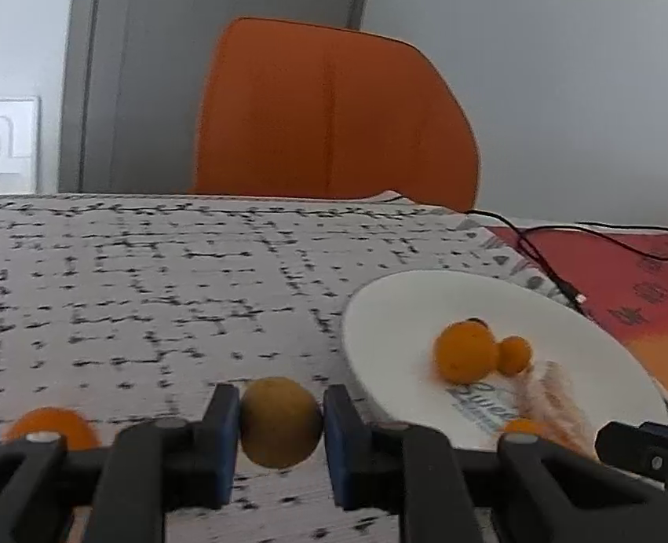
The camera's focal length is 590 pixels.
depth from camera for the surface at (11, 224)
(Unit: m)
0.408 m

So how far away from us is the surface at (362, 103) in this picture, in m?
0.876 m

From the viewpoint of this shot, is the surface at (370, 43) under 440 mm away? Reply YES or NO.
NO

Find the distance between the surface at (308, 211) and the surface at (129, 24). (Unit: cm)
125.4 cm

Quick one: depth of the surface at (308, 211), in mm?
553 mm

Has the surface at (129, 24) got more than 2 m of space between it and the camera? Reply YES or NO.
NO

